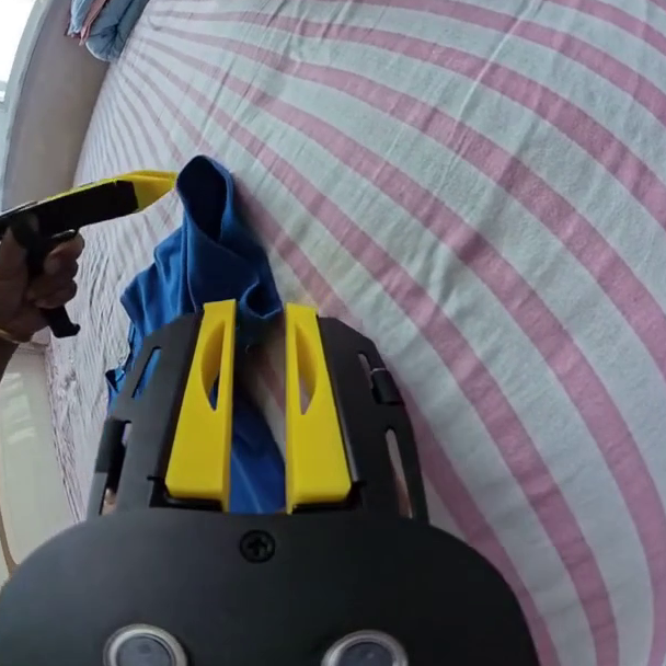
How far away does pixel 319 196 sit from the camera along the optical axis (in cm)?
16.0

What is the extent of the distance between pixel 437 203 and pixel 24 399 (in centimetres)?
204.3

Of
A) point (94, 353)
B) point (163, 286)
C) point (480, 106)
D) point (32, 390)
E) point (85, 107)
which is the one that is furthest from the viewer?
point (32, 390)

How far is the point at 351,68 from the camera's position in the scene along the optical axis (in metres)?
0.139

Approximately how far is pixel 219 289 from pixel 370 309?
10.2cm

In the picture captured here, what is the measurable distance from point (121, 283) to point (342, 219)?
1.329ft

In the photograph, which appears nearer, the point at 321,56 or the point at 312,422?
the point at 312,422

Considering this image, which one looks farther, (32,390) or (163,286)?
(32,390)

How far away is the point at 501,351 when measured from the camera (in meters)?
0.114

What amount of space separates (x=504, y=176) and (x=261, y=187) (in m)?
0.148

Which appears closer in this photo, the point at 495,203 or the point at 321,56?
the point at 495,203

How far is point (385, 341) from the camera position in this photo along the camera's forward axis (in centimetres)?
14.3

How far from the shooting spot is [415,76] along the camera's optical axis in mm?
118

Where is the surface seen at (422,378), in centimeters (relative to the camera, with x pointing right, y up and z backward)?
(3.9, -2.0, -13.3)

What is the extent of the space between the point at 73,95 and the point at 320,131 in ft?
4.646

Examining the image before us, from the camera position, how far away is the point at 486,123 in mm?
104

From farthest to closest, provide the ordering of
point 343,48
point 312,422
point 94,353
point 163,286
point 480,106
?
point 94,353, point 163,286, point 343,48, point 480,106, point 312,422

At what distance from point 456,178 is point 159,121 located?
0.416 m

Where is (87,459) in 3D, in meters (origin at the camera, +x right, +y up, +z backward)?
(-0.702, -0.402, -0.673)

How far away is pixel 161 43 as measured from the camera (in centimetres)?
32.1

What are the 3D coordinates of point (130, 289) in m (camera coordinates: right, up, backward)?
(-0.234, 0.049, -0.303)

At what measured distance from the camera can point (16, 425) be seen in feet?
3.271

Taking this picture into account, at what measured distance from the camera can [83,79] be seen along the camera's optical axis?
673 mm
